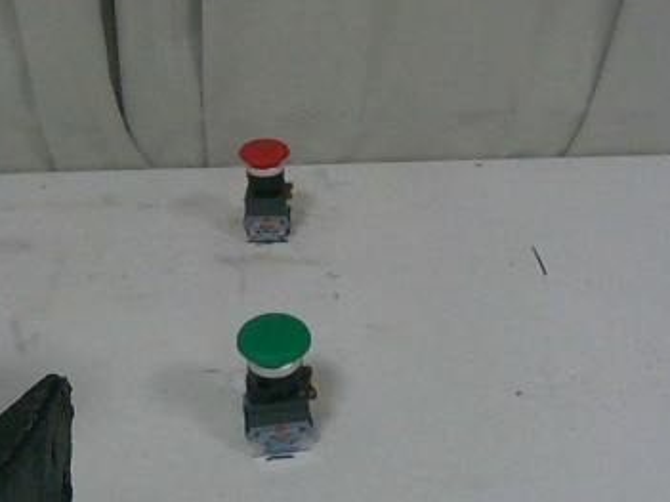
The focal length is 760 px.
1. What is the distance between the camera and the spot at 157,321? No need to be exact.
52 centimeters
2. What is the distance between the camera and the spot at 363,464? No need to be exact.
42 centimeters
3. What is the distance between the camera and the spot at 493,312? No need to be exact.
53 centimeters
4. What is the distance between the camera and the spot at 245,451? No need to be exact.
43 centimeters
